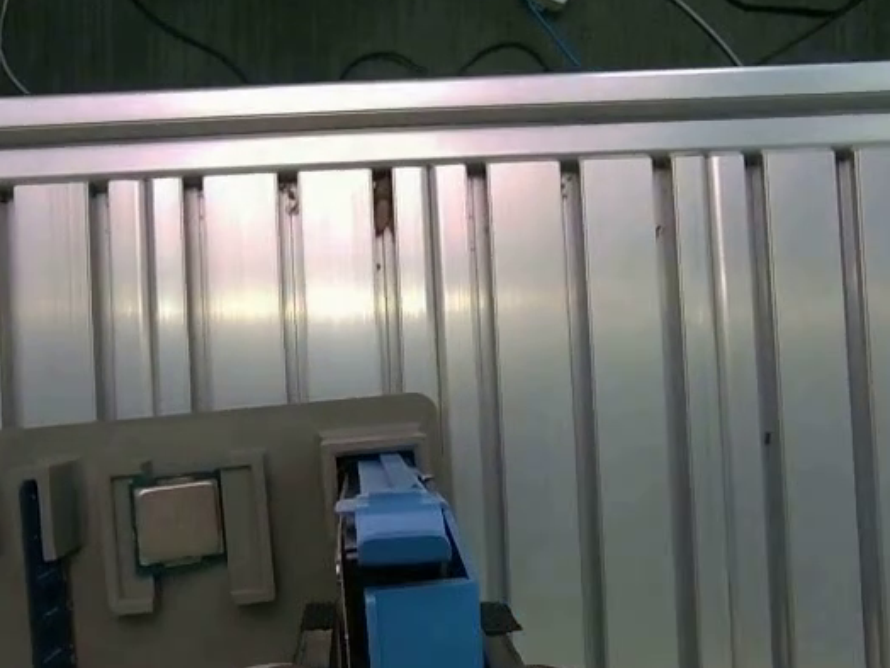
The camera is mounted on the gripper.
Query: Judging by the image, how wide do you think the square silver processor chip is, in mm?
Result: I'd put it at 32 mm.
